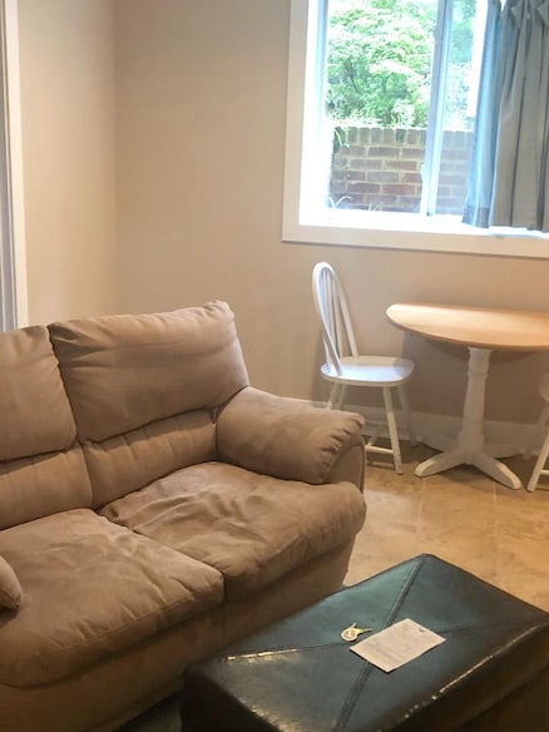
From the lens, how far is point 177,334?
2779mm

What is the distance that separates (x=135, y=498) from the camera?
257 centimetres

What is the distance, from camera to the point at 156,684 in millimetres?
2052

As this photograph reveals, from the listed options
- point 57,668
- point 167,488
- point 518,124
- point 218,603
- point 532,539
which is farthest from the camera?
point 518,124

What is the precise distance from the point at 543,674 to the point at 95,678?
1.04 m

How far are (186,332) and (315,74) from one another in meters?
2.04

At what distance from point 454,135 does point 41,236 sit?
6.92 ft

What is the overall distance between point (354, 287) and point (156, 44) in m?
1.63

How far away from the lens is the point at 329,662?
1679mm

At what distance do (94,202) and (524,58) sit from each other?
2253 millimetres

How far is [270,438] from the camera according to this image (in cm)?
273

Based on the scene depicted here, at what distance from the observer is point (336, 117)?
4278 millimetres

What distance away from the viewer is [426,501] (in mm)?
3583

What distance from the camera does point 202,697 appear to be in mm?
1632

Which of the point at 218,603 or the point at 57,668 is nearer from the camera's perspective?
the point at 57,668

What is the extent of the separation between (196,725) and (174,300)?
10.2 feet

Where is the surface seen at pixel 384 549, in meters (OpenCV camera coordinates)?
(0.42, 0.71, 3.14)

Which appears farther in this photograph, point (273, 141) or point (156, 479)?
point (273, 141)

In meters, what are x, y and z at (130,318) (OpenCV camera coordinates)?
(-0.48, -0.16, 2.71)

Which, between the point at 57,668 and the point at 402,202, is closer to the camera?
the point at 57,668

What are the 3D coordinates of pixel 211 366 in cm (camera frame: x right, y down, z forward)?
(-22, 0, 285)

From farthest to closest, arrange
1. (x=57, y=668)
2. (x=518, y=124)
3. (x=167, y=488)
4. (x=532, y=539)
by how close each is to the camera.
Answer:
(x=518, y=124), (x=532, y=539), (x=167, y=488), (x=57, y=668)

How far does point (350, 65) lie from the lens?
420 centimetres
